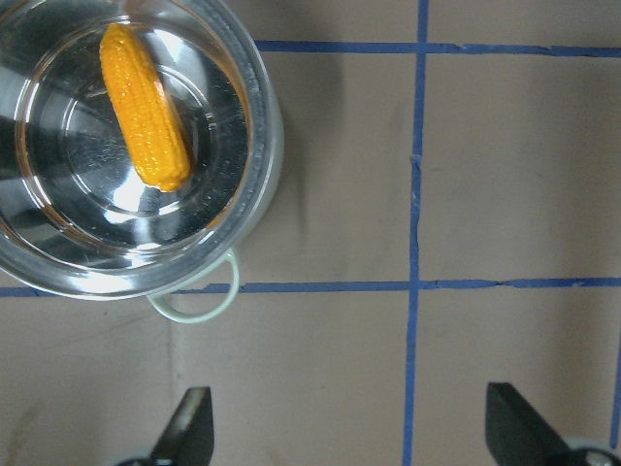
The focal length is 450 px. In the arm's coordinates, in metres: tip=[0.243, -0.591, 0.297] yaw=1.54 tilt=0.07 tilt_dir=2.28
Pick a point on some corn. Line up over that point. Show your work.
Corn: pixel (146, 112)
Where the gripper would land: (311, 276)
Offset right in the picture ≈ -0.131 m
Offset up in the picture ≈ 0.145 m
Picture right, in the arm's axes = (cos(yaw), sin(yaw)) = (cos(1.54), sin(1.54)) = (0.031, 1.000)
Picture up, in the arm's axes = (-sin(yaw), cos(yaw)) = (-1.000, 0.031)
Move = offset right * picture right + offset up * picture up = -0.131 * (0.031, 1.000) + 0.145 * (-1.000, 0.031) = (-0.149, -0.127) m
Target = tip + move = (0.243, -0.591) + (-0.149, -0.127) = (0.094, -0.718) m
Distance to move = sqrt((-0.149)^2 + (-0.127)^2) = 0.196 m
Lined up already (within 0.02 m)? 0.196 >= 0.02, so no
